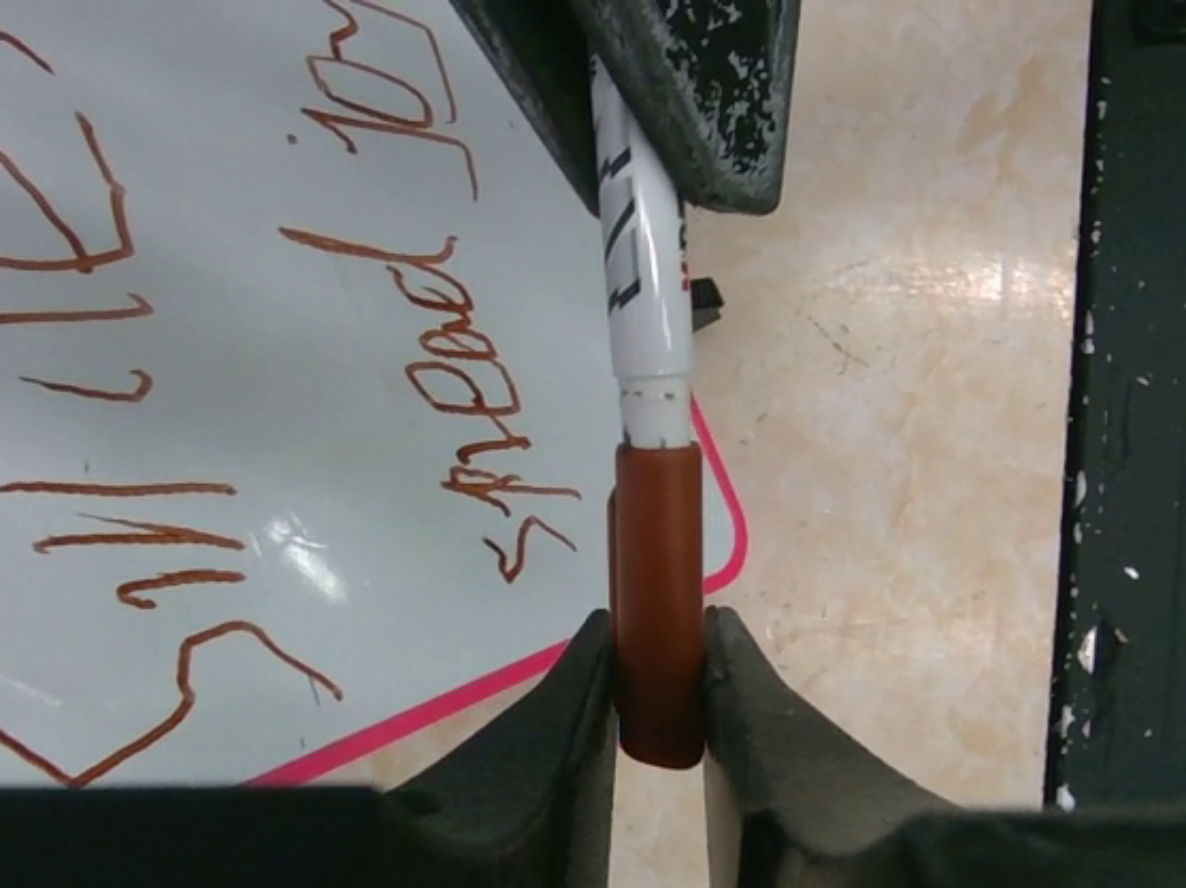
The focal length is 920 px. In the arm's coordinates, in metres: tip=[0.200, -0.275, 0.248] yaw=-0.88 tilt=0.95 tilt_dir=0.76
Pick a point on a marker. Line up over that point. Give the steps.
Marker: pixel (656, 501)
Where the gripper would land: (662, 630)
Offset right in the picture ≈ 0.003 m
Offset up in the picture ≈ 0.017 m
Picture right, in the arm's axes = (cos(yaw), sin(yaw)) = (cos(-0.88), sin(-0.88)) = (0.637, -0.771)
Picture up, in the arm's axes = (-sin(yaw), cos(yaw)) = (0.771, 0.637)
Move = offset right × picture right + offset up × picture up = 0.003 × (0.637, -0.771) + 0.017 × (0.771, 0.637) = (0.015, 0.009) m
Target = tip + move = (0.200, -0.275) + (0.015, 0.009) = (0.215, -0.266) m
Distance to move = √(0.015² + 0.009²) = 0.017 m
Lined up before the move (within 0.02 m)? 0.017 < 0.02, so yes
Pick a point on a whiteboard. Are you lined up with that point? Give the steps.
Whiteboard: pixel (179, 392)
Where the gripper would land: (662, 630)
Offset right in the picture ≈ -0.128 m
Offset up in the picture ≈ 0.054 m
Picture right, in the arm's axes = (cos(yaw), sin(yaw)) = (cos(-0.88), sin(-0.88)) = (0.637, -0.771)
Picture up, in the arm's axes = (-sin(yaw), cos(yaw)) = (0.771, 0.637)
Move = offset right × picture right + offset up × picture up = -0.128 × (0.637, -0.771) + 0.054 × (0.771, 0.637) = (-0.040, 0.133) m
Target = tip + move = (0.200, -0.275) + (-0.040, 0.133) = (0.160, -0.142) m
Distance to move = √((-0.040)² + 0.133²) = 0.139 m
Lined up (within 0.02 m)? 0.139 ≥ 0.02, so no
